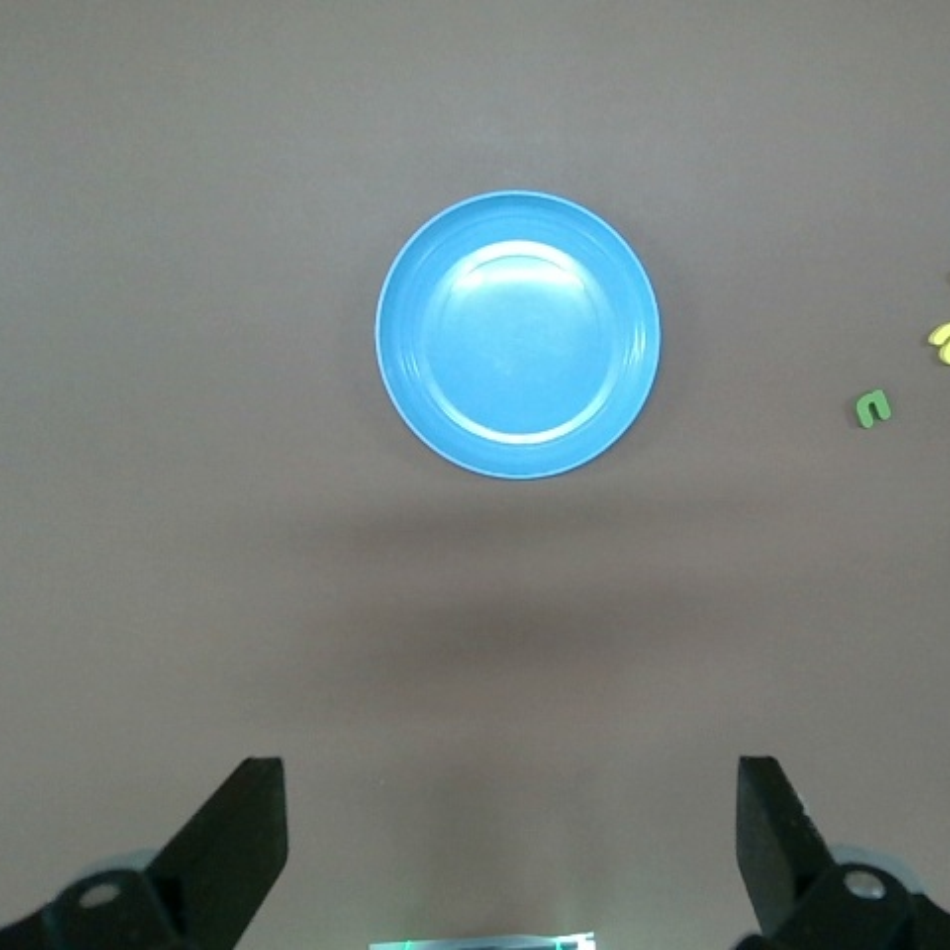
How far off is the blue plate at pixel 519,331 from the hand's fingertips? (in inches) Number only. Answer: 16.6
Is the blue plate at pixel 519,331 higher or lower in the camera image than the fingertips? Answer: higher
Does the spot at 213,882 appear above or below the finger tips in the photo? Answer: below
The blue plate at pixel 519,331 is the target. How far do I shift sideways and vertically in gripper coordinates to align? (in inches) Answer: left: 0.8; up: 5.4
